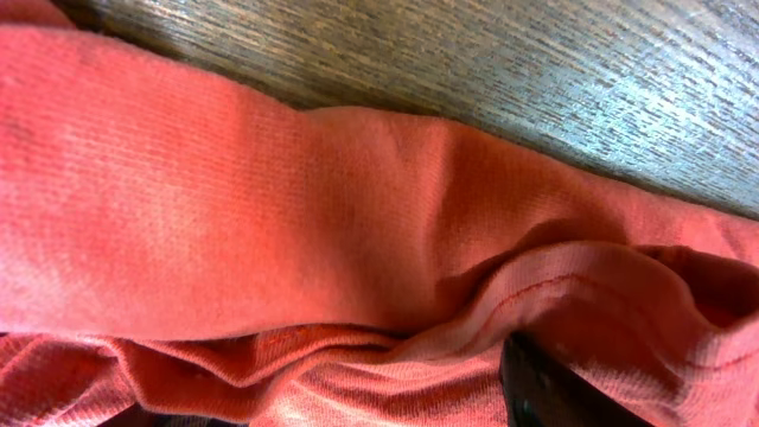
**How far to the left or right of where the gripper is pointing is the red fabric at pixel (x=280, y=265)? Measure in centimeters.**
Should be 1.6 centimeters to the left.

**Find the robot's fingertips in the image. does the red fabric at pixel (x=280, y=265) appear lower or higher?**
The red fabric at pixel (x=280, y=265) is higher in the image.

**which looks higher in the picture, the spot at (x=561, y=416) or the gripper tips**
The gripper tips are higher in the picture.

